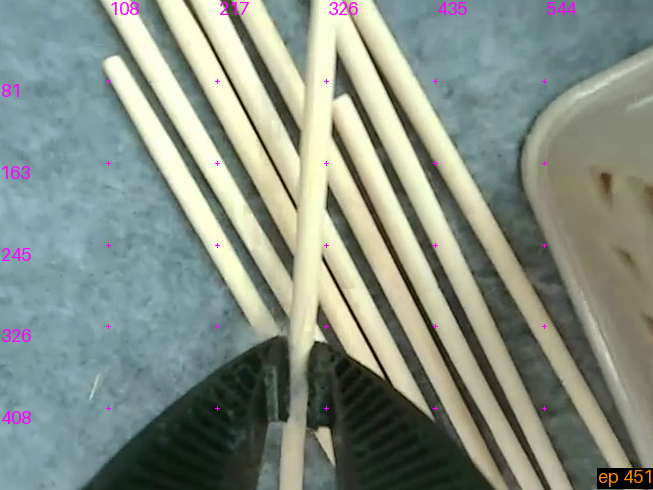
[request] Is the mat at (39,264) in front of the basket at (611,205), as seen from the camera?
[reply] No
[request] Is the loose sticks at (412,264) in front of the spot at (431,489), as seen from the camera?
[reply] No
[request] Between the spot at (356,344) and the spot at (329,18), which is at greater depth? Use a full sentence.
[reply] Between the spot at (329,18) and the spot at (356,344), the one that lies farther from the camera is the spot at (356,344).
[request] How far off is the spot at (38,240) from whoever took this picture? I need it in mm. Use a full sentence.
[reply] The spot at (38,240) is at a depth of 135 millimetres.
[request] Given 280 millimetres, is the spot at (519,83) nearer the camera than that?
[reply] Yes
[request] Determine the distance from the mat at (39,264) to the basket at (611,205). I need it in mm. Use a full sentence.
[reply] In the real scene, the mat at (39,264) and the basket at (611,205) are separated by 133 millimetres, point to point.
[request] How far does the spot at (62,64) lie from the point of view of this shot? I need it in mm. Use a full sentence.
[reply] The distance from the camera to the spot at (62,64) is 123 millimetres.
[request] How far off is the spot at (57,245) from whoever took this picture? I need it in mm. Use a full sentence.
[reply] In this image, the depth of the spot at (57,245) is roughly 135 millimetres.
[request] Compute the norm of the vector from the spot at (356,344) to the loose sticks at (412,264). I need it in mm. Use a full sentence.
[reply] The Euclidean distance from the spot at (356,344) to the loose sticks at (412,264) measures 26 millimetres.
